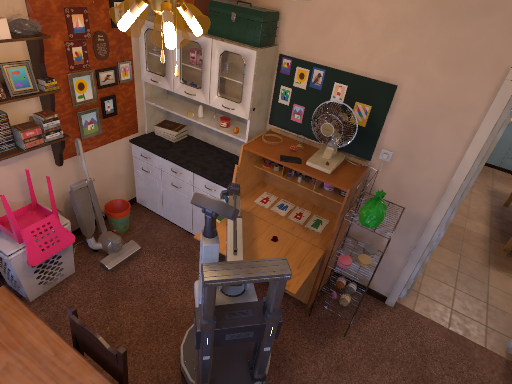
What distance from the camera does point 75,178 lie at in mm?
3062

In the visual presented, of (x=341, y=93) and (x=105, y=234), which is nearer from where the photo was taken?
(x=341, y=93)

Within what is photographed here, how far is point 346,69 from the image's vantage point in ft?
7.967

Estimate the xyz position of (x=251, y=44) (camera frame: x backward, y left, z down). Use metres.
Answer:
(-2.457, 0.033, -1.069)

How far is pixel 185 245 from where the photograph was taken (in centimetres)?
340.3

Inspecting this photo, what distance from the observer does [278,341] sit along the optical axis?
266.8 centimetres

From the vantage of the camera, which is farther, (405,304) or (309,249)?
(405,304)

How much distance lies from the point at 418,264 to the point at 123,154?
297.2 cm

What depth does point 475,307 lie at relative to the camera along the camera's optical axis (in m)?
3.210

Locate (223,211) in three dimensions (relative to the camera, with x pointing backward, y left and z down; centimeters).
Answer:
(-147.7, 14.2, 8.5)

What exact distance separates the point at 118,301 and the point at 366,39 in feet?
8.953

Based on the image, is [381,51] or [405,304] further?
[405,304]

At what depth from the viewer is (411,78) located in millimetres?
2231

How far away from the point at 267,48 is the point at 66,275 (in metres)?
2.488

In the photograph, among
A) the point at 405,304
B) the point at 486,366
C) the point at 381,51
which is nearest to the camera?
the point at 381,51

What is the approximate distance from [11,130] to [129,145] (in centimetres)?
122.5

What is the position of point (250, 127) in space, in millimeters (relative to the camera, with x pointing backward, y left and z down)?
(-2746, 45, -522)

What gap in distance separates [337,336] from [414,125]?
1.748 metres

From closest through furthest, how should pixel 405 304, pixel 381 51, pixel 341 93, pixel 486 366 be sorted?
1. pixel 381 51
2. pixel 341 93
3. pixel 486 366
4. pixel 405 304

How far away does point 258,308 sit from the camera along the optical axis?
6.227 ft

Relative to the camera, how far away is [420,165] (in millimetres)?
2437

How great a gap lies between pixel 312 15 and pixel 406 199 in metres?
1.521

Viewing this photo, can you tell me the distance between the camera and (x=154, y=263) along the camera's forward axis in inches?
124.45
